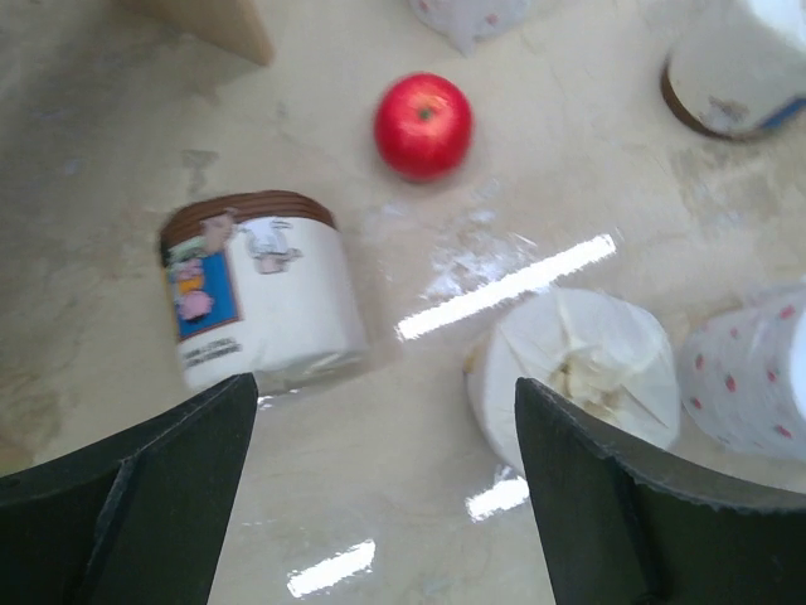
Question: Not the length, the width: how wide is the red apple? Report lengths in meters. Round it.
Answer: 0.07 m

Question: What distance separates the red apple from the camera? Report lengths in meters. Round it.
Answer: It's about 0.34 m away.

